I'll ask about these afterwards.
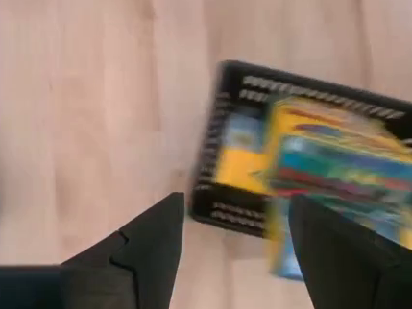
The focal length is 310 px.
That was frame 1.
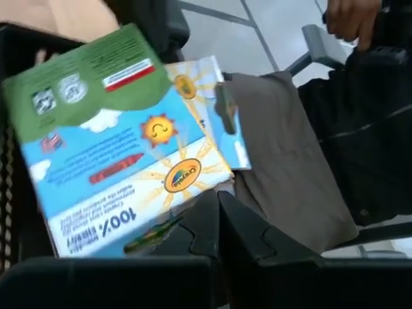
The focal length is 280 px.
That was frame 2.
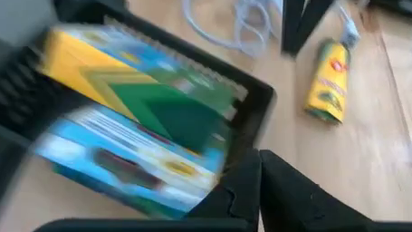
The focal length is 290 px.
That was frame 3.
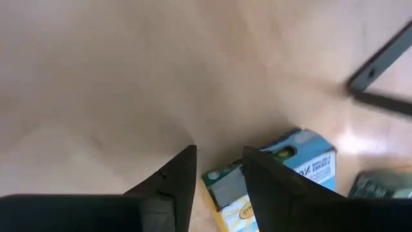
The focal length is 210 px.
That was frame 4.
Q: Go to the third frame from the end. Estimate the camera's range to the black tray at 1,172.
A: Approx. 118 millimetres
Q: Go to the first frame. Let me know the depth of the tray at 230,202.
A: Approx. 199 millimetres
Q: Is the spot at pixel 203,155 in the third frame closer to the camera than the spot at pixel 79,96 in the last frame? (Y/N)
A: N
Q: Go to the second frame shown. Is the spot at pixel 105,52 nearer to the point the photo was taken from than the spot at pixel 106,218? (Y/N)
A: N
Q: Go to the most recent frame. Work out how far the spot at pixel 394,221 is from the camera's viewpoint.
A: Approx. 36 millimetres
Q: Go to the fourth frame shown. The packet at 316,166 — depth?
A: Approx. 111 millimetres
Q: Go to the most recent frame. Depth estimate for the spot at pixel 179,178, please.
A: Approx. 70 millimetres
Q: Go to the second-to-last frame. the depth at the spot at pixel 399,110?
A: Approx. 310 millimetres
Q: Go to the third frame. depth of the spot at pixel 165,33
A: Approx. 218 millimetres
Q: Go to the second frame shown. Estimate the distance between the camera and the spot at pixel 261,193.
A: Approx. 581 millimetres
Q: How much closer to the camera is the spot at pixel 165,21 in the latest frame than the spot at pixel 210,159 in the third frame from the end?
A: 28 millimetres
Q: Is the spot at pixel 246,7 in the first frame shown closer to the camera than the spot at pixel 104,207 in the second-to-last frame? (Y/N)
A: N
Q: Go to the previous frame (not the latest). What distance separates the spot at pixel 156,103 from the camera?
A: Approx. 157 millimetres
